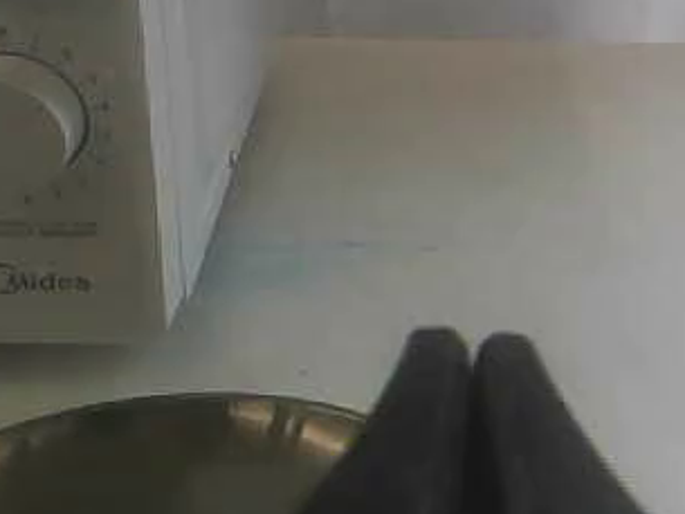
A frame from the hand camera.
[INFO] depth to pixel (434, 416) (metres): 0.10
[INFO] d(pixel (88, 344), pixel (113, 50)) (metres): 0.13
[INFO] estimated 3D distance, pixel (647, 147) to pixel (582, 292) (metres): 0.17
